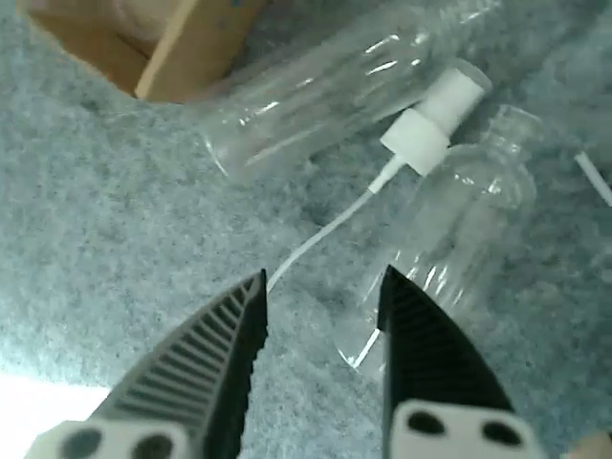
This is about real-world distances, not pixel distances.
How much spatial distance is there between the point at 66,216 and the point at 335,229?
0.518 ft

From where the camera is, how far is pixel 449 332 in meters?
0.104

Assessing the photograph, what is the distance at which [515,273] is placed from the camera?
0.626 ft

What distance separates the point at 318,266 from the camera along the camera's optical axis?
0.215 metres

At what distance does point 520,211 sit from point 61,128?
0.782 ft

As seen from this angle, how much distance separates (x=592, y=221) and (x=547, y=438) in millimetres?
103

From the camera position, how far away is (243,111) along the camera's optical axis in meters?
0.211

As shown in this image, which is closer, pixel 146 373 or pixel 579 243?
pixel 146 373

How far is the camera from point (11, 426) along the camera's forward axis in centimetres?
29.7

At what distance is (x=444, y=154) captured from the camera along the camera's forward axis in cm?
18.3

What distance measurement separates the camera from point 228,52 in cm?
19.5

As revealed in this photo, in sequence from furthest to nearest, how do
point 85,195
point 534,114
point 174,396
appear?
point 85,195, point 534,114, point 174,396

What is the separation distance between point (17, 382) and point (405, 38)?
1.029 feet

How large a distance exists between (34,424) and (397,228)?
0.903 feet

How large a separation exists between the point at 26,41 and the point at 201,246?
0.489ft

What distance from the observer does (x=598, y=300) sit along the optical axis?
0.184 metres

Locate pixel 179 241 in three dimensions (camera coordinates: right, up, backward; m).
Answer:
(-0.068, -0.005, -0.233)

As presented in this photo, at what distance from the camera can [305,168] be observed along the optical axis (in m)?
0.208

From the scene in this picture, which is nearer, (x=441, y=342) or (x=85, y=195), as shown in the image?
(x=441, y=342)

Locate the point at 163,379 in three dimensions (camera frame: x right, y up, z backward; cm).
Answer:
(-3.0, -3.1, -9.0)

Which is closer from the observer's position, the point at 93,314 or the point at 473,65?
the point at 473,65

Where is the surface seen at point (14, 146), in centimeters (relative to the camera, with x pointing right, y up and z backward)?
(-16.8, 4.9, -25.1)

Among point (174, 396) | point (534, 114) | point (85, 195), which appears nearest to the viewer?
point (174, 396)
